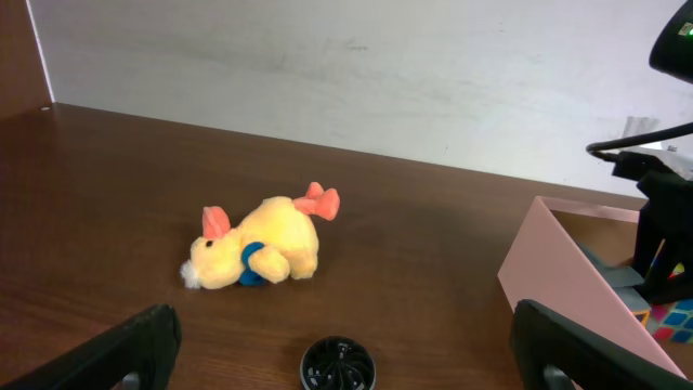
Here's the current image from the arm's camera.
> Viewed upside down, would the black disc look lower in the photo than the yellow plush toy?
No
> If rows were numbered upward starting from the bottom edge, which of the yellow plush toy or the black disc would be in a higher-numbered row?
The yellow plush toy
